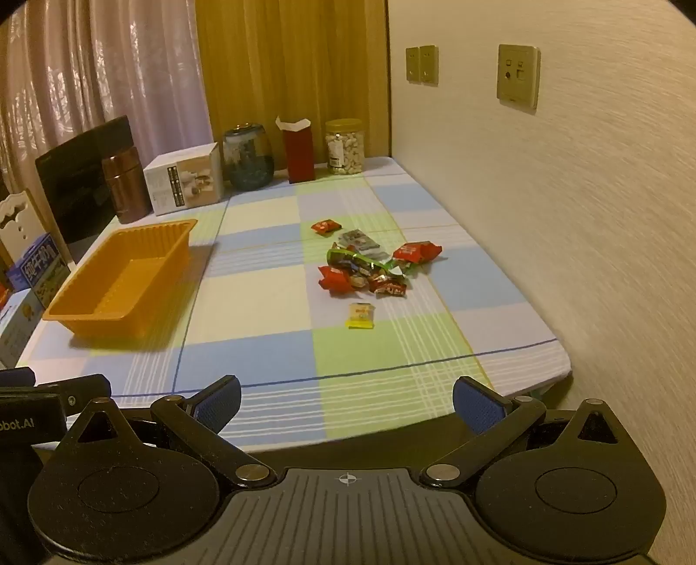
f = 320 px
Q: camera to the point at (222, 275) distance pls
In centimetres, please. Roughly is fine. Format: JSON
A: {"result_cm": 50}
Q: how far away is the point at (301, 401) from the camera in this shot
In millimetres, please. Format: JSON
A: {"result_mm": 319}
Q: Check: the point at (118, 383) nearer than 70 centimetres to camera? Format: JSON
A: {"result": true}
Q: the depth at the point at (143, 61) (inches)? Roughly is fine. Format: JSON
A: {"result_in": 43}
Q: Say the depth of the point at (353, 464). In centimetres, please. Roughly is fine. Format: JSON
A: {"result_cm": 31}
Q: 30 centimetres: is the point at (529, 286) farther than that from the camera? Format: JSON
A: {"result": true}
